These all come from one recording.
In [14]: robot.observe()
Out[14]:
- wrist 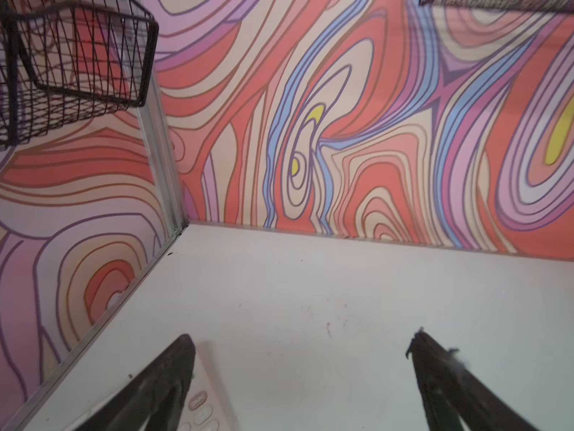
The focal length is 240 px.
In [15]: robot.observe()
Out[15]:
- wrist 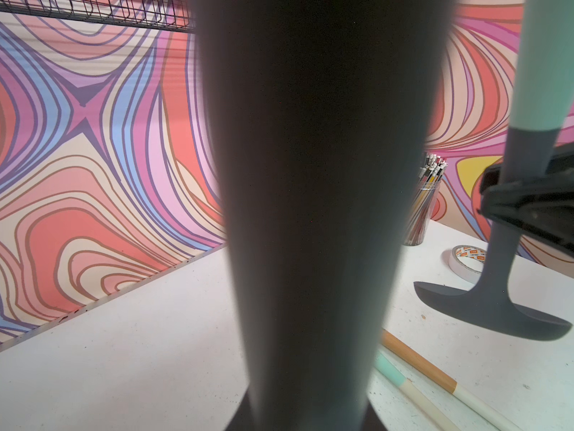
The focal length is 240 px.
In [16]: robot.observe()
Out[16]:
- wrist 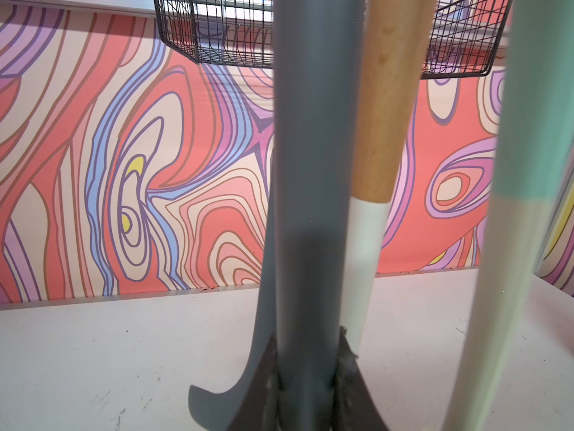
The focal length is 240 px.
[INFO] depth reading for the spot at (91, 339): 0.397m
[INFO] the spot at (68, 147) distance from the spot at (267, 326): 0.500m
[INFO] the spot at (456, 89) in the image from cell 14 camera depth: 0.399m
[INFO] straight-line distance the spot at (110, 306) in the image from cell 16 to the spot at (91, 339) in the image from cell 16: 0.070m
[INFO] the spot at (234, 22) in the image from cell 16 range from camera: 0.368m
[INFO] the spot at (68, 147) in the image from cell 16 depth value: 0.420m
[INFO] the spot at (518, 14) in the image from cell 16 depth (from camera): 0.042m
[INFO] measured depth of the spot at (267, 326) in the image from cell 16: 0.096m
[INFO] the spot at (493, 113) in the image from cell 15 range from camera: 0.515m
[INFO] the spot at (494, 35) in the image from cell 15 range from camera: 0.476m
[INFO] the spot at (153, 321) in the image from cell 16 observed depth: 0.427m
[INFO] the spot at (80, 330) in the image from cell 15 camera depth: 0.392m
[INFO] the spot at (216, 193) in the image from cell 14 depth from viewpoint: 0.548m
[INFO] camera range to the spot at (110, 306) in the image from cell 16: 0.460m
